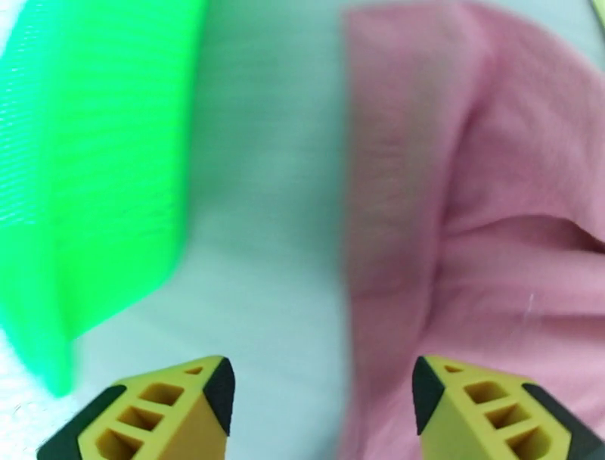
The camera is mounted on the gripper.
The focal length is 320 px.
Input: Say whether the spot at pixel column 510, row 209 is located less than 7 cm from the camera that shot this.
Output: No.
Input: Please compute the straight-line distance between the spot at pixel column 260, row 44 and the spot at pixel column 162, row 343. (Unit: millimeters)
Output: 179 mm.
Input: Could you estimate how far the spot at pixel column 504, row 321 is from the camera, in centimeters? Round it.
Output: 11 cm.
